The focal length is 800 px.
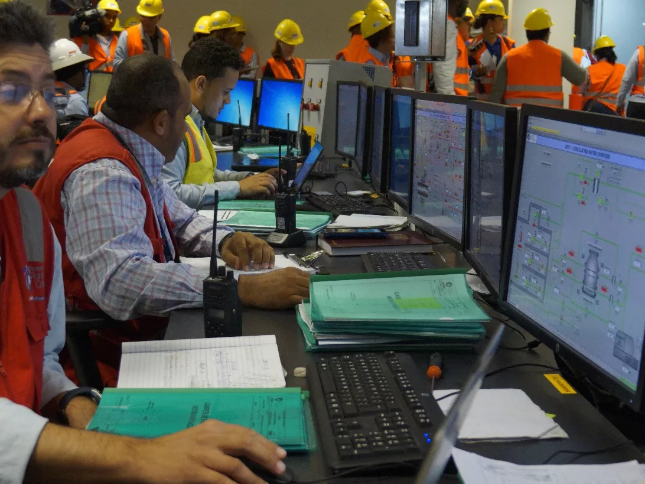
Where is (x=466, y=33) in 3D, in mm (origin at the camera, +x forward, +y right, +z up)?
(7770, 1375, 1998)

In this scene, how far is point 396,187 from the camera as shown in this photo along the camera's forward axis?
8.92 ft

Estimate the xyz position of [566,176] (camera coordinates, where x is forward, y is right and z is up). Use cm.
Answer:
(119, 36, 10)

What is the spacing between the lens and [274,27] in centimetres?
965

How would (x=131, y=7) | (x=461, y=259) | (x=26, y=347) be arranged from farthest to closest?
(x=131, y=7) → (x=461, y=259) → (x=26, y=347)

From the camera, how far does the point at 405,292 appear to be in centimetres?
158

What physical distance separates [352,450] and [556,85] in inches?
231

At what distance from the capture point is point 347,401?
1.18 meters

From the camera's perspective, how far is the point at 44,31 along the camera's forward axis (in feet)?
4.32

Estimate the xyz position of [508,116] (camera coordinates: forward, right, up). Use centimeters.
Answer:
(148, 34, 23)

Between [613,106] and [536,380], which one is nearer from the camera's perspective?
[536,380]

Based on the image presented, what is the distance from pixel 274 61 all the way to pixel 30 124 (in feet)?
21.8

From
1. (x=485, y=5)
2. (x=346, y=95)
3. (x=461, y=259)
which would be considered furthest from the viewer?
(x=485, y=5)

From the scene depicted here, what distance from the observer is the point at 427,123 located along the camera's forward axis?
223 centimetres

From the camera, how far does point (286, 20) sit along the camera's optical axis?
8562mm

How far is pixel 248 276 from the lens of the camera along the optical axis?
180 cm

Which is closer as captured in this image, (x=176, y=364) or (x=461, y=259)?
(x=176, y=364)

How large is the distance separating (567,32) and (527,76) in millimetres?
2358

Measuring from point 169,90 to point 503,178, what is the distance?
107cm

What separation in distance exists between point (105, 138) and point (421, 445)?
1.32 m

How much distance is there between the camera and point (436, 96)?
2.11 meters

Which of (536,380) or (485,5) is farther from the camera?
(485,5)

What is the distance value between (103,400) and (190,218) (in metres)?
1.34
